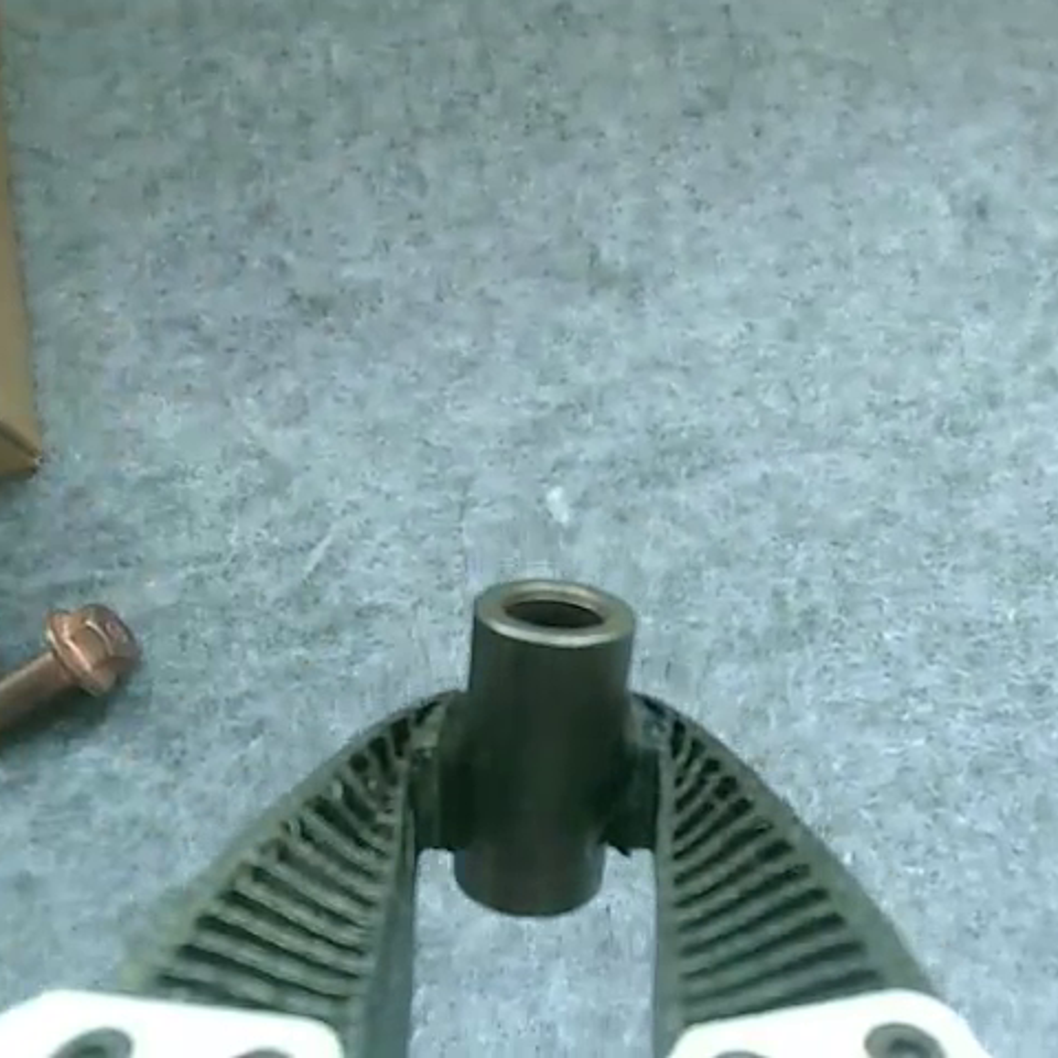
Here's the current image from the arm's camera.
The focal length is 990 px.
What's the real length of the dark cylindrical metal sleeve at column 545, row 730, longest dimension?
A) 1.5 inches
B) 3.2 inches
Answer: A
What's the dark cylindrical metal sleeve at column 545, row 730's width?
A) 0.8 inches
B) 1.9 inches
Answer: A
